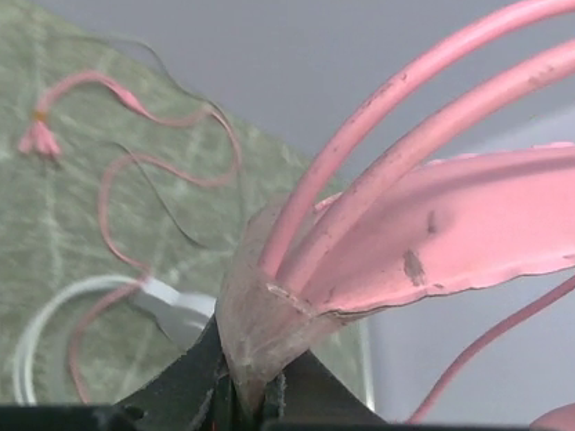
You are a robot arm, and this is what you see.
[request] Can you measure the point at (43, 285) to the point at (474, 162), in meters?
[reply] 0.495m.
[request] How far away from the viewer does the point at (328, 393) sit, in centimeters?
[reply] 8.7cm.
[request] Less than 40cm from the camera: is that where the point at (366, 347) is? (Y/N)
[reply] N.
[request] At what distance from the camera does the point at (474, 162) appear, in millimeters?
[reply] 114mm.
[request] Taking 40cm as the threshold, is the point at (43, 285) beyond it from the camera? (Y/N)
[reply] Y.
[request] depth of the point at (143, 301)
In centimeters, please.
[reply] 55.7cm.
